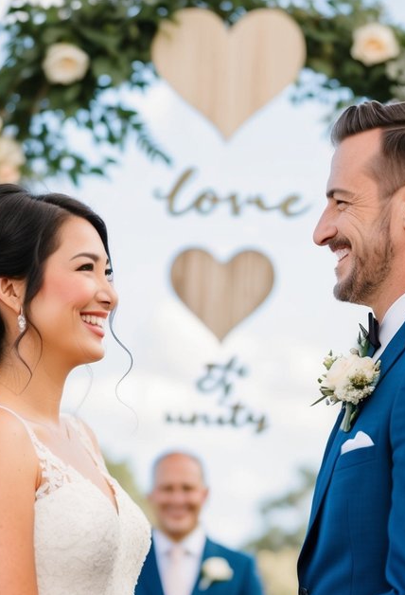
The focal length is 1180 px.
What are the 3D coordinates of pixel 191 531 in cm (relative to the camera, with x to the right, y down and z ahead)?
(-5, 98, 492)

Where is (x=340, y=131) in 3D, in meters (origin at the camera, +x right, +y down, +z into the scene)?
(0.30, -0.36, 2.56)

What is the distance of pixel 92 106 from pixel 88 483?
2.87m

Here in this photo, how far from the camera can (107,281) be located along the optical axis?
2.76 meters

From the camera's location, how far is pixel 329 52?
202 inches

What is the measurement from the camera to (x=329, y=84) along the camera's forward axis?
5174 mm

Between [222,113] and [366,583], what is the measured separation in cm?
314

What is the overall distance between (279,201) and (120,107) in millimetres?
802

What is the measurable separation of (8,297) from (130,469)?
38.4 feet

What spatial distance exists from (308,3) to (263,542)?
37.1 feet

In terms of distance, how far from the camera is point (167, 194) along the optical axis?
4.98m

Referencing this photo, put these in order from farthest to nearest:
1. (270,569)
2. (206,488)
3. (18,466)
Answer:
1. (270,569)
2. (206,488)
3. (18,466)

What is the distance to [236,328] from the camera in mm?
4995

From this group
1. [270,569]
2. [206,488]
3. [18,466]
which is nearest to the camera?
[18,466]

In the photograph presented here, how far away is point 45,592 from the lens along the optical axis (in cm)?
242

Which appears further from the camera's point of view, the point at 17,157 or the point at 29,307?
the point at 17,157

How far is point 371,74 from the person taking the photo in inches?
201

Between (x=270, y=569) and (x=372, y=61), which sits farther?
(x=270, y=569)

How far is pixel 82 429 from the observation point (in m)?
2.89

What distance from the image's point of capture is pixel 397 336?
7.60ft

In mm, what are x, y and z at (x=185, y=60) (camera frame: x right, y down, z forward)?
(-69, -996, 5019)

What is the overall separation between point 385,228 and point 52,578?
0.99 m
